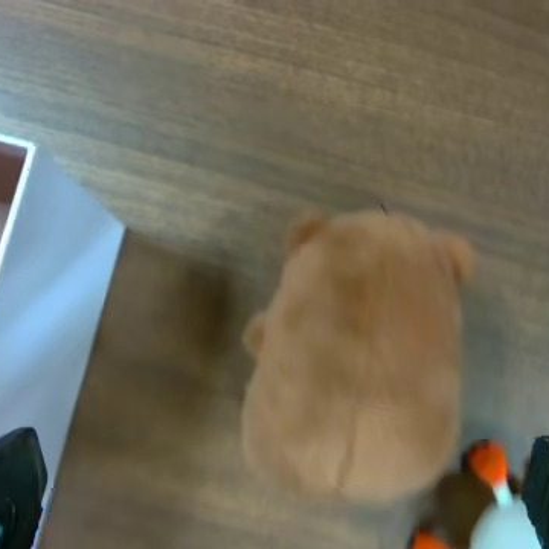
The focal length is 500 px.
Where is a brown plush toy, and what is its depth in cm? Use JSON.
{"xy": [362, 359], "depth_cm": 14.6}
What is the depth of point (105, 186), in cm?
23.5
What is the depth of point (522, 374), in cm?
23.0
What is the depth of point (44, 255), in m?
0.157
